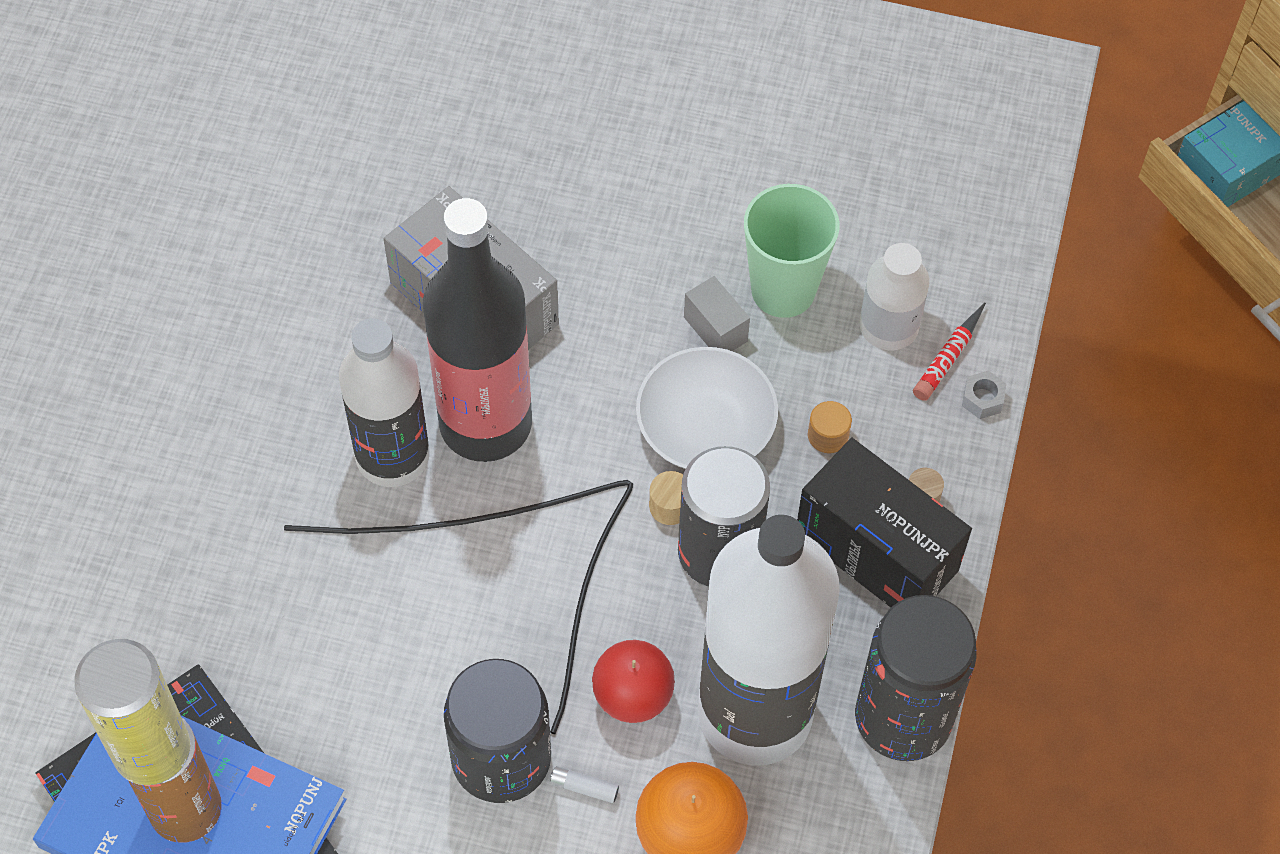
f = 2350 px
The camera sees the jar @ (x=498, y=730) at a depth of 5 feet.
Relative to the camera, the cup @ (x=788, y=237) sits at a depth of 6 feet.
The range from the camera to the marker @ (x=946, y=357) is 6 feet.
